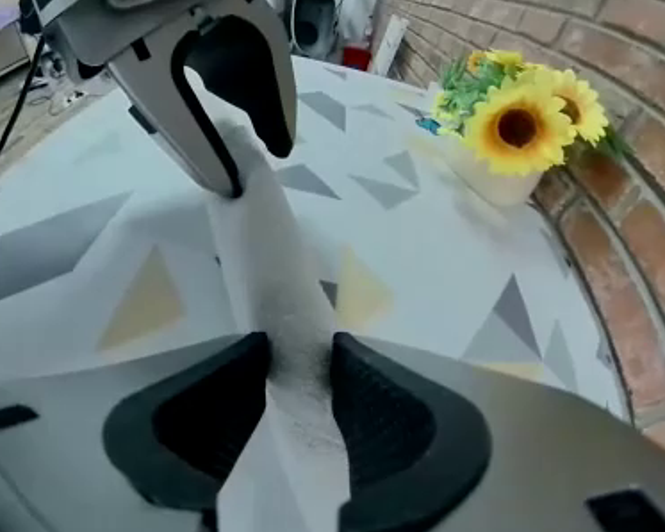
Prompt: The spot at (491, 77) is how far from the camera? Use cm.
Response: 24 cm from the camera.

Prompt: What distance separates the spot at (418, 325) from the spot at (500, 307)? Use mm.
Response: Looks like 84 mm.

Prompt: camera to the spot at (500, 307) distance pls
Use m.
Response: It's roughly 0.21 m from the lens.

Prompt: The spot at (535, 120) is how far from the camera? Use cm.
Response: About 20 cm.

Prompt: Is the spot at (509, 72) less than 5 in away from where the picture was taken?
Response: No

